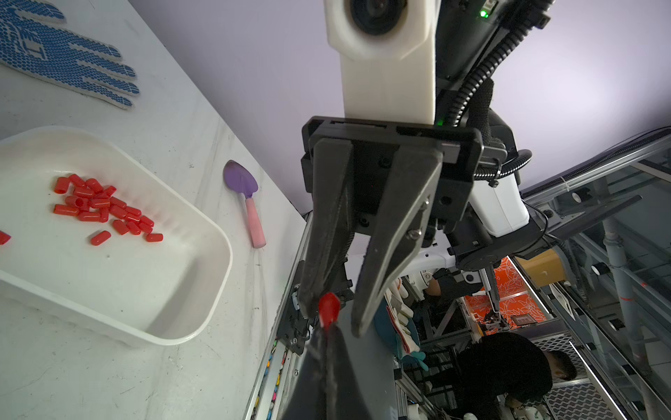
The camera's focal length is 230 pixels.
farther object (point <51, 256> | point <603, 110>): point <603, 110>
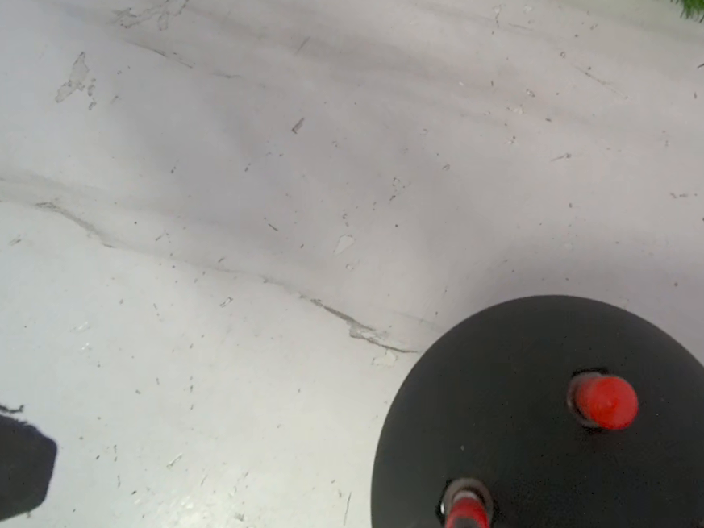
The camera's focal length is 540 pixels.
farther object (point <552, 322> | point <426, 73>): point <426, 73>
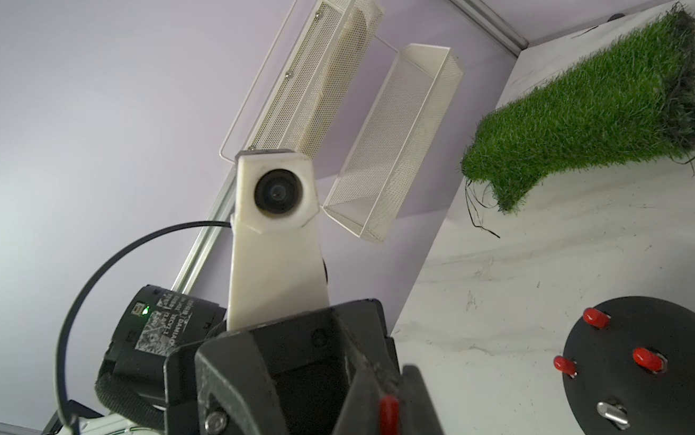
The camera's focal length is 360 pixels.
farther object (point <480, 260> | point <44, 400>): point <44, 400>
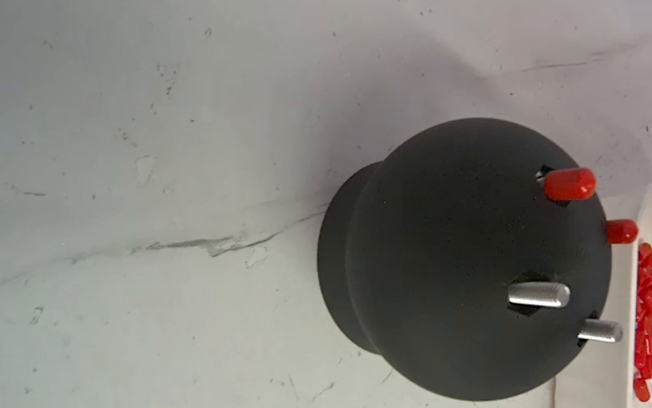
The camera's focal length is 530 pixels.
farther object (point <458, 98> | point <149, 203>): point <458, 98>
